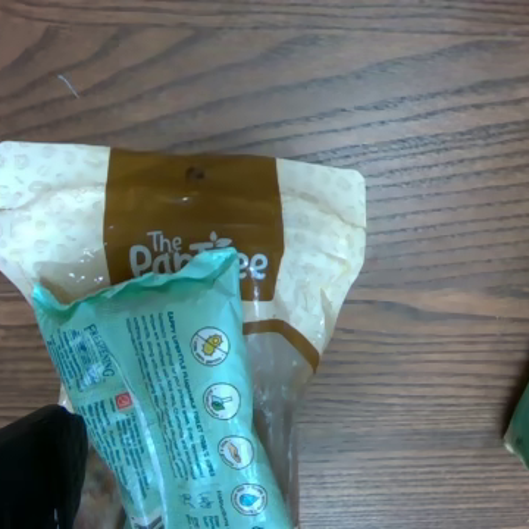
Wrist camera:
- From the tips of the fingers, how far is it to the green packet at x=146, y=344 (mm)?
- Approx. 83 mm.
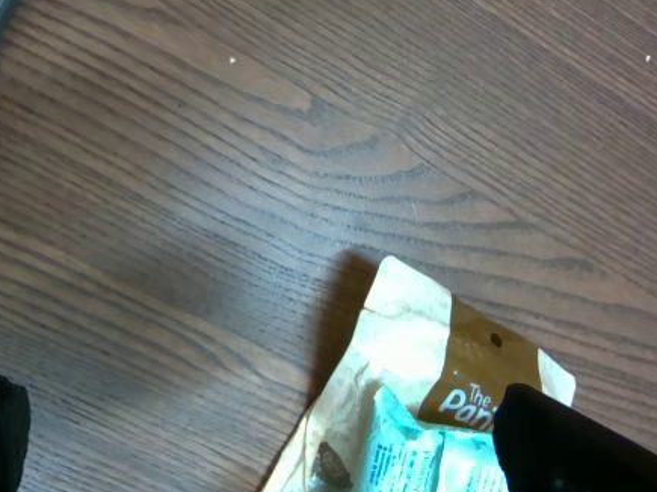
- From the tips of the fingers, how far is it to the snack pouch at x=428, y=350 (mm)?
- Approx. 146 mm.
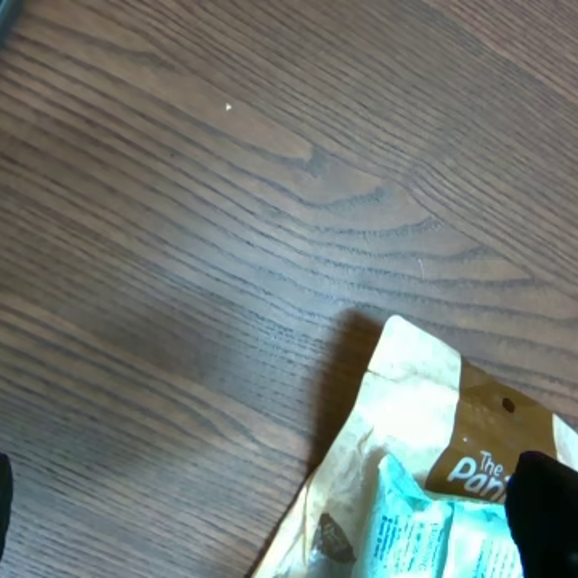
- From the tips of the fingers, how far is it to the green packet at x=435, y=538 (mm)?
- Approx. 138 mm.
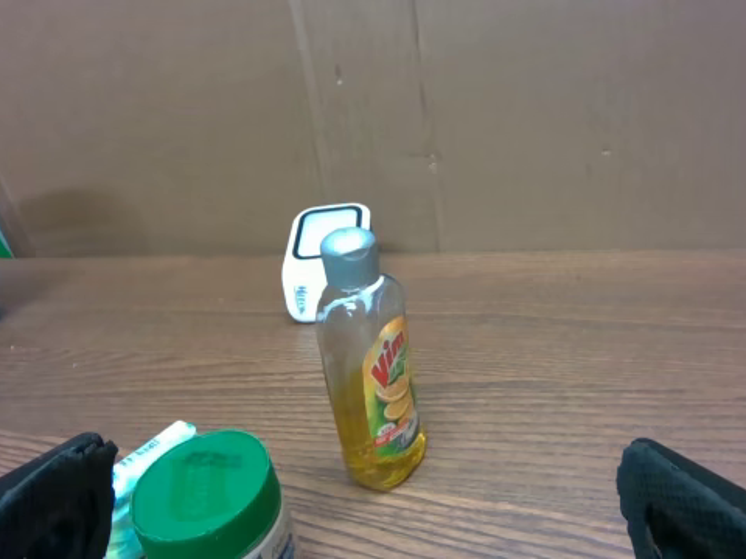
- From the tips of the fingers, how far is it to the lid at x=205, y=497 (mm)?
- Approx. 167 mm.
